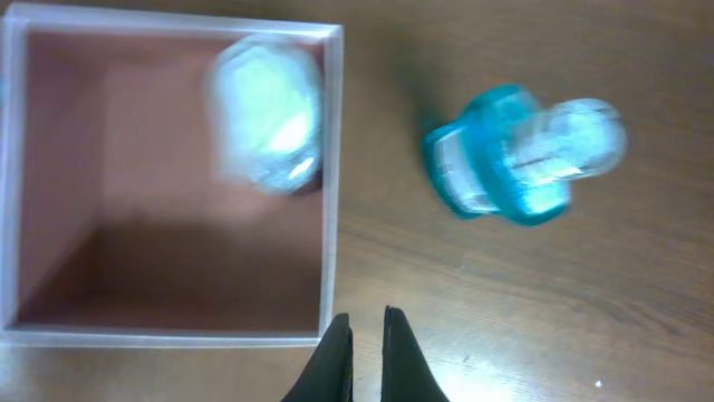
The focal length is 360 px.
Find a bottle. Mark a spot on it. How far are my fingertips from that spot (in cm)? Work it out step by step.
Where the fingertips would meet: pixel (352, 333), depth ~ 9.5 cm
Bottle: pixel (507, 156), depth ~ 17.7 cm
Ahead = object depth - fingertip depth = 17.7 - 9.5 = 8.2 cm
Right of the fingertips ~ 7.5 cm
Down from the fingertips ~ -5.6 cm
Straight-line distance = sqrt(ahead**2 + right**2 + down**2) = sqrt(8.2**2 + 7.5**2 + (-5.6)**2) = 12.4 cm
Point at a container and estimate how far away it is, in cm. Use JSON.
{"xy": [160, 258], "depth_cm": 30.1}
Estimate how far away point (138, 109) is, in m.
0.30
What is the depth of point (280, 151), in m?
0.19
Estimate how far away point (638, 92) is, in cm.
32.5
